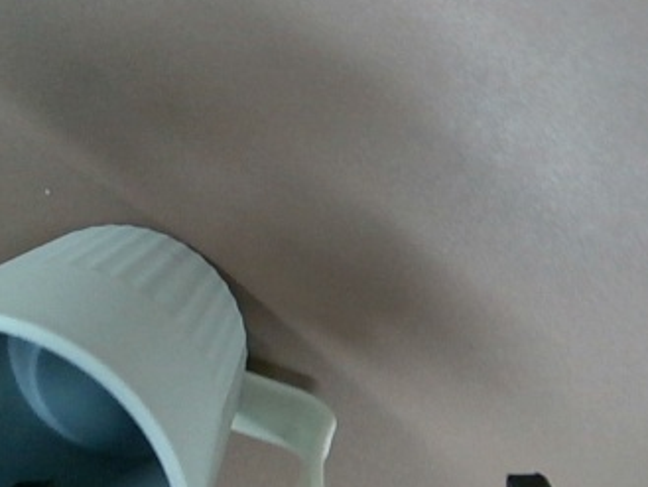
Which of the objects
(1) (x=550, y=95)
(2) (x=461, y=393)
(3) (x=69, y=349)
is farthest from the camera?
(2) (x=461, y=393)

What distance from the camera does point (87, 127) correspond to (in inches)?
8.32

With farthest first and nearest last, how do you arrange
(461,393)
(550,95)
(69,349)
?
(461,393) → (550,95) → (69,349)

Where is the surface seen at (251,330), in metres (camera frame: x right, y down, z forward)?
(-0.021, 0.025, 0.223)

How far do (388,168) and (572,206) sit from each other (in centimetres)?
5.2

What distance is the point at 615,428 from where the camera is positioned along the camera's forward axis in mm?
223

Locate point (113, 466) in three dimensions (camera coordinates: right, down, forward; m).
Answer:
(-0.061, 0.065, 0.226)

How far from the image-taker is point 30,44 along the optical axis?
8.14 inches

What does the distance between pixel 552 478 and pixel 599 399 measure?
0.028m

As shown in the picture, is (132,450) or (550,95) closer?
(550,95)

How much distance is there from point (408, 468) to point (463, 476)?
0.017 metres

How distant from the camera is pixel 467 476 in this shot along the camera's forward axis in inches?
9.03

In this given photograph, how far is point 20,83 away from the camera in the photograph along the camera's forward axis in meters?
0.209

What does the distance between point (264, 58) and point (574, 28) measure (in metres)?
0.082

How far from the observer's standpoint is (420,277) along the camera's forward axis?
216 mm

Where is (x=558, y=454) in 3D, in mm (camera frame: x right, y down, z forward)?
(69, 62, 226)

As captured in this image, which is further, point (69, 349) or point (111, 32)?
point (111, 32)

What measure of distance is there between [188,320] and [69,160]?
2.63 inches

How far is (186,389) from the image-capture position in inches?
6.19

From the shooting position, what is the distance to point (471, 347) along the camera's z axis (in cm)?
22.0

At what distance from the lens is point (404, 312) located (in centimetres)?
21.9

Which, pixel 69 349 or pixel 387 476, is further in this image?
pixel 387 476
